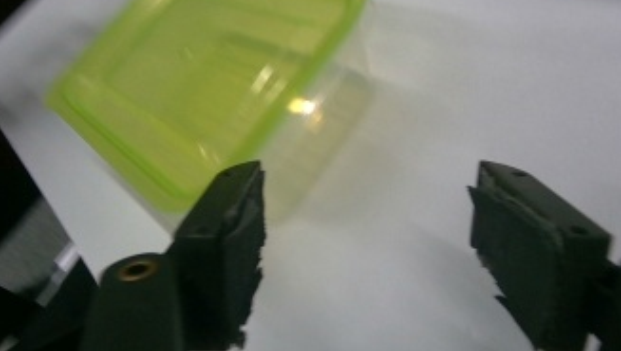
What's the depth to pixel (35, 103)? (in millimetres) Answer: 339 mm
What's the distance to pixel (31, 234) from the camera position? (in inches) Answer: 52.0 in
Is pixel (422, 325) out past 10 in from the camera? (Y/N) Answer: N
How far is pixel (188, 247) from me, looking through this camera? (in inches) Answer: 2.8 in
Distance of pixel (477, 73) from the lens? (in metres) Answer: 0.167 m
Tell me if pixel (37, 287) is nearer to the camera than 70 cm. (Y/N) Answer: N
